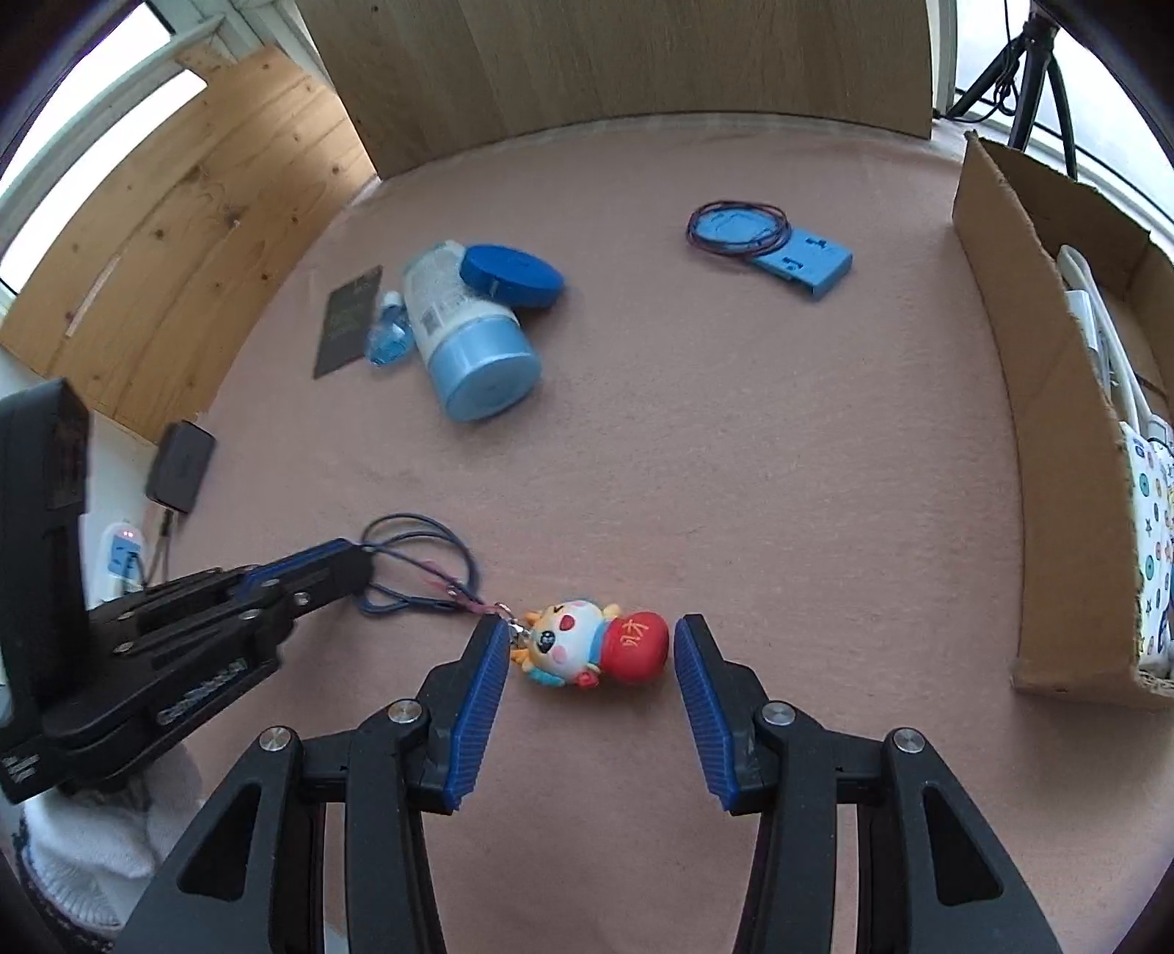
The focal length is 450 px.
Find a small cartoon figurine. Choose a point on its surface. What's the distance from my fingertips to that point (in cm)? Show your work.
Where the fingertips would meet: pixel (592, 633), depth ≈ 12.9 cm
Small cartoon figurine: pixel (577, 641), depth ≈ 12.0 cm
Forward = object depth - fingertip depth = 12.0 - 12.9 = -0.9 cm
Right of the fingertips ≈ -0.4 cm
Down from the fingertips ≈ -0.1 cm
Distance = sqrt(forward^2 + right^2 + down^2) = sqrt((-0.9)^2 + (-0.4)^2 + (-0.1)^2) = 1.0 cm
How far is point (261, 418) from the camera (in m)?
0.25
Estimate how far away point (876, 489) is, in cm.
13.3
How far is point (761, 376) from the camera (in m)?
0.16
